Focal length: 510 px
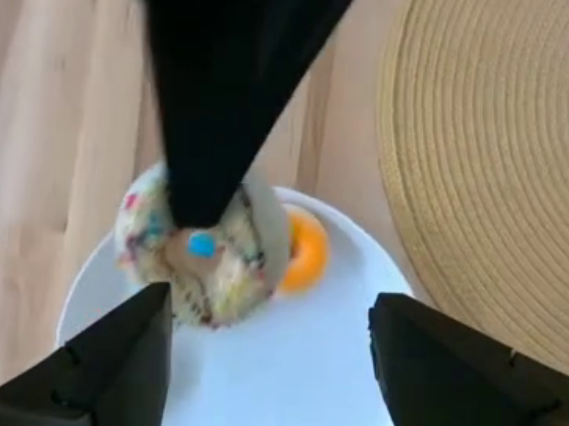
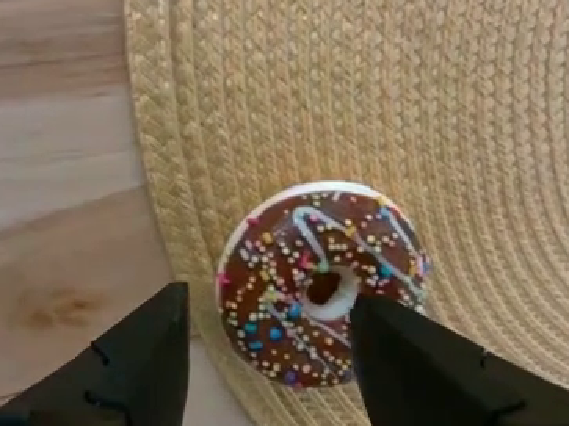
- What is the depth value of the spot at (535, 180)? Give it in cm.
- 14.3 centimetres
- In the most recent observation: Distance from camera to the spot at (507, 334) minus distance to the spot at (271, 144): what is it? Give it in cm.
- 4.1 centimetres
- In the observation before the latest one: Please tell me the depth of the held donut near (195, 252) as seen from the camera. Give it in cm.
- 12.9 centimetres
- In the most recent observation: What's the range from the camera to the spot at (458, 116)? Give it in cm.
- 12.9 centimetres
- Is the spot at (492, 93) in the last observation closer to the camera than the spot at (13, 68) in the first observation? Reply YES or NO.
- YES
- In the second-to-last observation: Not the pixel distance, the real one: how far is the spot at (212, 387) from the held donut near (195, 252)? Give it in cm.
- 16.8 centimetres
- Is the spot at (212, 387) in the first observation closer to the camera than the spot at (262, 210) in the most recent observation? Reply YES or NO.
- NO
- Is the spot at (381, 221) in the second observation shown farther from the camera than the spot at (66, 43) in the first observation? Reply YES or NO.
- NO
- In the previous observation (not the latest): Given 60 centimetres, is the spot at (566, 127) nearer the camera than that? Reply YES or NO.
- YES
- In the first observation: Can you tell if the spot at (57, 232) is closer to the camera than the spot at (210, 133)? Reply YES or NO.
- NO
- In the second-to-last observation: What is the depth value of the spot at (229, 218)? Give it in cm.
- 12.8 centimetres
